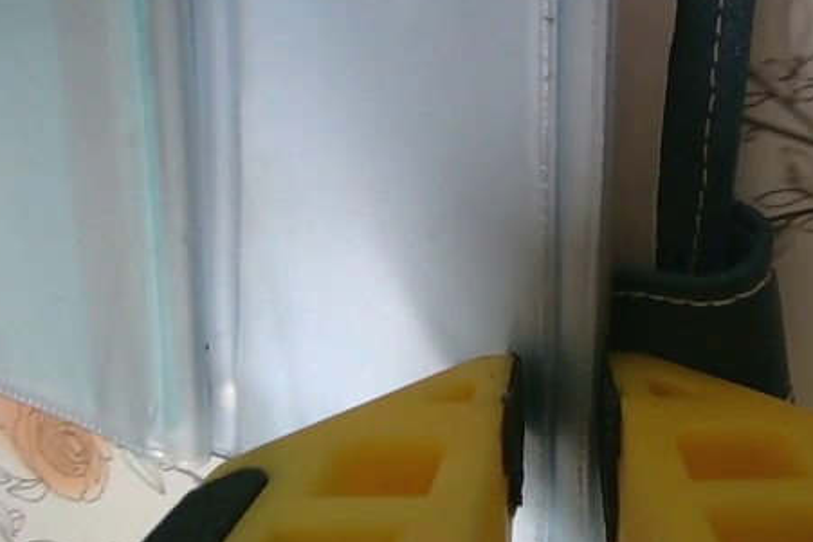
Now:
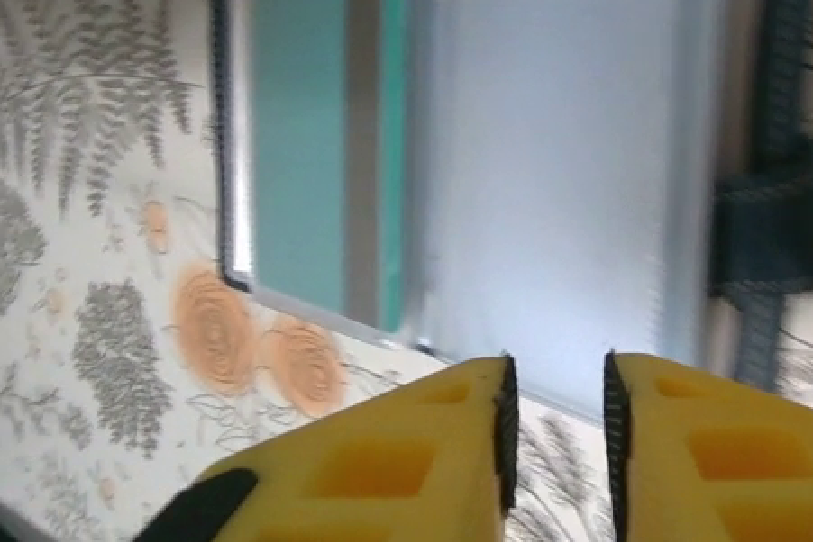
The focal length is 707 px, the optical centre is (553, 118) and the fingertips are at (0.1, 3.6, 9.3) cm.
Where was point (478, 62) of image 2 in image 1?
[271, 77]
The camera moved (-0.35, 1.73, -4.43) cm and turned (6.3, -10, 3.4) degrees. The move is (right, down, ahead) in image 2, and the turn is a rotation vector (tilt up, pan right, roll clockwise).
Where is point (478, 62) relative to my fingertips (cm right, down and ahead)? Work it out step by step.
Same point in image 1: (271, 77)
Lens distortion: small
Without the rotation = (271, 77) rotated by (-6.3, 10, -3.4) degrees = (406, 167)
Disparity in y = 167 − 62 = 105 px
Pixels from centre = 167 − 118 = 49 px
Depth = (focal length × move down − pixels from centre × move ahead) / disparity = (707 × 1.73 − 49 × (-4.43)) / 105 = (1223.11 − (-217.07)) / 105 = 1440.18 / 105 = 13.7 cm
Right of the camera = (x − centre x) × depth / focal length = (478 − 553) × 13.7 / 707 = -1.5 cm
Down from the camera = (y − centre y) × depth / focal length = (62 − 118) × 13.7 / 707 = -1.1 cm
Offset = (right, down, depth) − fingertips = (-1.5, -1.1, 13.7) − (0.1, 3.6, 9.3) = (-1.6, -4.7, 4.4) cm
Between the fingers? no
